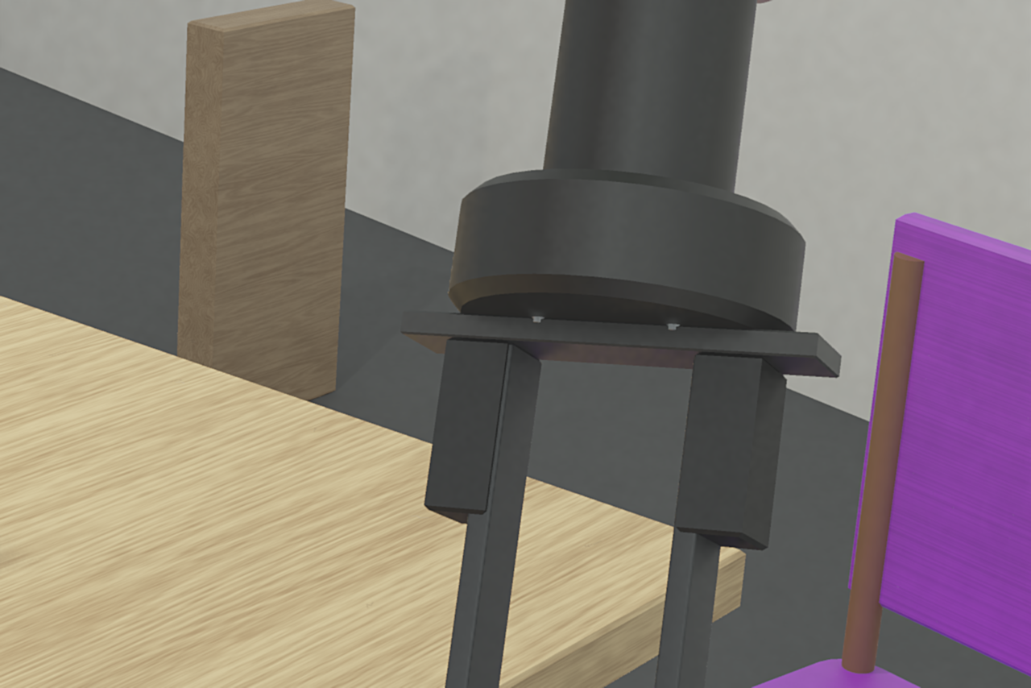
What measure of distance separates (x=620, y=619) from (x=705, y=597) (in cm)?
47.6

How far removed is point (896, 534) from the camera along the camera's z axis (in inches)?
79.51

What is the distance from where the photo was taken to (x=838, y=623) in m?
3.238

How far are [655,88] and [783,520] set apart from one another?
9.861ft

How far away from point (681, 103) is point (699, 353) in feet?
0.195

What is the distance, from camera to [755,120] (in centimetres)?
403.7

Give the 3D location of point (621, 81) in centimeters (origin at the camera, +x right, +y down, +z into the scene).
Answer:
(2.5, -6.2, 58.7)

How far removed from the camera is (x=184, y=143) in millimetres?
3578

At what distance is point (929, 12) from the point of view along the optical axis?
3.738 m

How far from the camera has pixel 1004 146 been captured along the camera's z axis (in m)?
3.675

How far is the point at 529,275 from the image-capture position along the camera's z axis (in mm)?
566

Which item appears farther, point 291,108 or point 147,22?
point 147,22

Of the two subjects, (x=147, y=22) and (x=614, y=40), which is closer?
(x=614, y=40)

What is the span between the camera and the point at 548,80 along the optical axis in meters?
4.391

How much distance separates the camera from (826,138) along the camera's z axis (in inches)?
154.81

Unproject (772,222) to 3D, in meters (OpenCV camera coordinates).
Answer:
(0.059, -0.028, 0.575)

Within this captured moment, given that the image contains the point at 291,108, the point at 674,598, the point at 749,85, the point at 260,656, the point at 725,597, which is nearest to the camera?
the point at 674,598

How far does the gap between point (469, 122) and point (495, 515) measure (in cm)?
400.1

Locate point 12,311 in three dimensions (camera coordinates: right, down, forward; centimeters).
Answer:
(-27.7, -1.8, 136.5)

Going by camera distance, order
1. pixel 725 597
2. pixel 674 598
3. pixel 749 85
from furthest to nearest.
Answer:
pixel 749 85, pixel 725 597, pixel 674 598

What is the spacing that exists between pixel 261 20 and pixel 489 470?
3027 millimetres

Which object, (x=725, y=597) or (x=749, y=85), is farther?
(x=749, y=85)

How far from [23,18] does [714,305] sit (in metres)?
5.284
